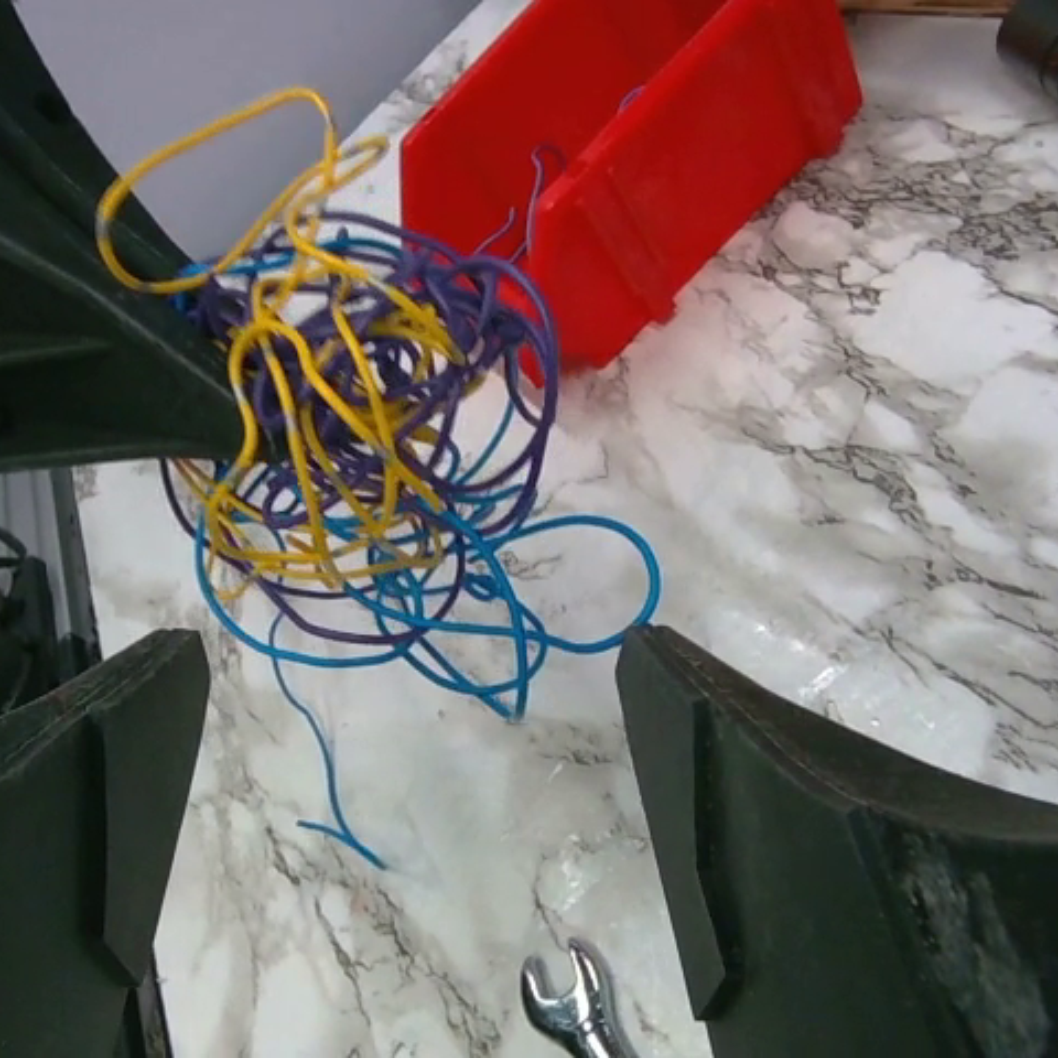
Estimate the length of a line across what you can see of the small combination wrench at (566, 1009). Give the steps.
Actual size ~ 2.4 cm
Edge pixels: (531, 1022), (612, 994)
Apparent size = sqrt((612 - 531)**2 + (1022 - 994)**2) = 86 px
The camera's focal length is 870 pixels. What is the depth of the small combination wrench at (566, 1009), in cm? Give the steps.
Distance = focal length * actual size / apparent size = 870 * 2.4 / 86 = 24.3 cm
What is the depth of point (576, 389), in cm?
34.9
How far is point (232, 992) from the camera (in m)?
0.300
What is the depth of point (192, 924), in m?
0.326
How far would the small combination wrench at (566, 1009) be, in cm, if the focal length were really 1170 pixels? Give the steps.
Distance = focal length * actual size / apparent size = 1170 * 2.4 / 86 = 32.7 cm
